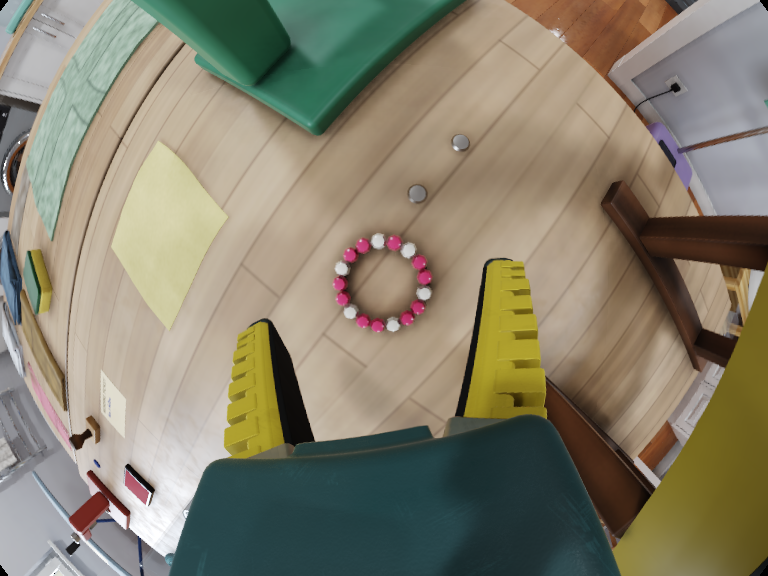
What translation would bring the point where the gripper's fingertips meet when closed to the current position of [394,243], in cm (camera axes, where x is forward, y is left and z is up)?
(4.3, -0.9, 4.2)

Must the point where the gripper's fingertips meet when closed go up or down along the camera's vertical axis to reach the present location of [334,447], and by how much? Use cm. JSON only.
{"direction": "down", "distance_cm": 2.1}

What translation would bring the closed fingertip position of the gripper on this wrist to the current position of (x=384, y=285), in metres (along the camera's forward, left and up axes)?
(0.059, -0.003, 0.015)

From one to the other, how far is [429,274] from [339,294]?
62 mm

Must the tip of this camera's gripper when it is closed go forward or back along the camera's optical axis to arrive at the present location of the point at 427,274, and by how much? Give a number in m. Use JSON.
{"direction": "forward", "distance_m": 0.046}

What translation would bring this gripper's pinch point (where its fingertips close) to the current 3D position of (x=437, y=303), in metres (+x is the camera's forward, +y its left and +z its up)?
(0.058, -0.040, 0.002)

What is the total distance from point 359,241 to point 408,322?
6.3 centimetres

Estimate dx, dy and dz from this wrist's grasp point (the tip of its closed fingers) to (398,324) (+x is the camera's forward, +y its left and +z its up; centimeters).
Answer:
(5.2, -1.2, -1.2)

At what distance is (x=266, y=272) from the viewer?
202 millimetres

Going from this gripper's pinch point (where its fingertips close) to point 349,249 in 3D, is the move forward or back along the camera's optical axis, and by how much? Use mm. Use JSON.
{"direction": "forward", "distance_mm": 46}

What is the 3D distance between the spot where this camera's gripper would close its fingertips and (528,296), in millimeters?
73

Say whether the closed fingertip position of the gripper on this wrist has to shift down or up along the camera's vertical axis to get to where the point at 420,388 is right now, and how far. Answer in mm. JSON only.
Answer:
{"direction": "down", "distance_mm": 64}

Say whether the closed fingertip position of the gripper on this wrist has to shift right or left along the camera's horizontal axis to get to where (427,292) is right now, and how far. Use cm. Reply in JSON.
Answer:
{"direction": "right", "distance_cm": 3.1}

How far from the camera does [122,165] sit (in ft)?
0.637

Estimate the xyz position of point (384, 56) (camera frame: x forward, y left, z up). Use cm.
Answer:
(15.3, 0.0, 16.2)

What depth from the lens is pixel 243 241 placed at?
0.199 metres

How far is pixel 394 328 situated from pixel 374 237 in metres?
0.062

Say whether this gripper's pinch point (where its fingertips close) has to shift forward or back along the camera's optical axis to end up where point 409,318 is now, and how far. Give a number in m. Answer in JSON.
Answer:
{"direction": "forward", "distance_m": 0.051}

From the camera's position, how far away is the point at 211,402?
0.740 feet

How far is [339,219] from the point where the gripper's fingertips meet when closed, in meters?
0.086
